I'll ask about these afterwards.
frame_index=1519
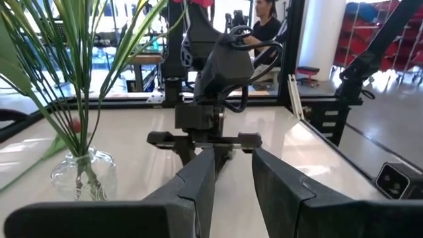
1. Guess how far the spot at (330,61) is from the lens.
about 382.3 cm
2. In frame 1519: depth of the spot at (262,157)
about 9.2 cm
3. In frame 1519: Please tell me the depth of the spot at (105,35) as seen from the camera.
about 323.5 cm
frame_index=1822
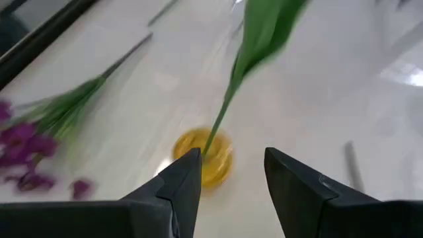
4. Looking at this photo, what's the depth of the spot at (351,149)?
about 34.7 cm
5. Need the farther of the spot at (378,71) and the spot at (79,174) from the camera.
the spot at (378,71)
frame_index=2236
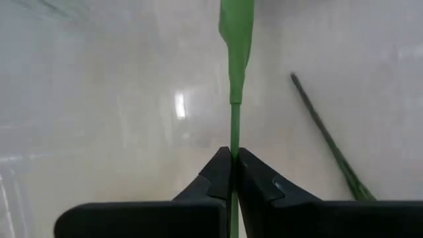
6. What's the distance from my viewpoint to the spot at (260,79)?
about 19.6 cm
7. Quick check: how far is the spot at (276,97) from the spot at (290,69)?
about 2.8 cm
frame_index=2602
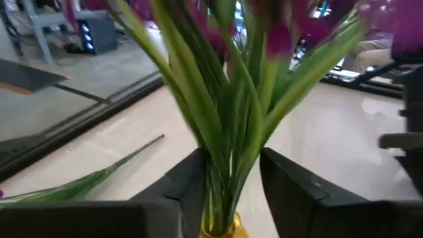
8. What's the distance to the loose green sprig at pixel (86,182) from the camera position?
about 29.6 cm
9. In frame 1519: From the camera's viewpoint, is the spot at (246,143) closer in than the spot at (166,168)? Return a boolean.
true
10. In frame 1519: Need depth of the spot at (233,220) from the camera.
about 29.6 cm
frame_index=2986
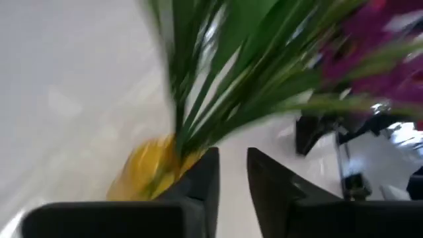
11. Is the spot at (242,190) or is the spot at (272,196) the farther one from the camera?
the spot at (242,190)
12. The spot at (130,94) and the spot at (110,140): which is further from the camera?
the spot at (130,94)
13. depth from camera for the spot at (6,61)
about 24.2 cm
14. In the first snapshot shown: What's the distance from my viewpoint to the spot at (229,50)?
about 25.8 cm
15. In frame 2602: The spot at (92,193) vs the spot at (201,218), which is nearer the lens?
the spot at (201,218)
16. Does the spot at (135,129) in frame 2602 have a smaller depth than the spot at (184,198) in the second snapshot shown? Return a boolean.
false
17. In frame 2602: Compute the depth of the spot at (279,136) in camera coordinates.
about 45.0 cm
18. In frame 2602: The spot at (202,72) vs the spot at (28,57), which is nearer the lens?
the spot at (202,72)
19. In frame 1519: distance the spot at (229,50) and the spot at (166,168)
about 24.8 cm
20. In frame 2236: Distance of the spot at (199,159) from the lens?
about 20.8 cm
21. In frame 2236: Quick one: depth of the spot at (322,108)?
about 19.3 cm
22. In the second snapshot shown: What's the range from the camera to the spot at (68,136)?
about 30.5 cm
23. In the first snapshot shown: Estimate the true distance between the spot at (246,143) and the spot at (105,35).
about 363.1 cm
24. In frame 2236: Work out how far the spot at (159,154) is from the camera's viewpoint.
about 21.2 cm
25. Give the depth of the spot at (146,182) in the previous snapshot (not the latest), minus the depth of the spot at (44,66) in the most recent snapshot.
6.5 cm
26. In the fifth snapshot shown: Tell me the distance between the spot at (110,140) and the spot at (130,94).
about 8.2 cm
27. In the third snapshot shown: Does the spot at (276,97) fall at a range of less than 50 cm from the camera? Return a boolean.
true
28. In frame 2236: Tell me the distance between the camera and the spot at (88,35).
about 20.8 cm
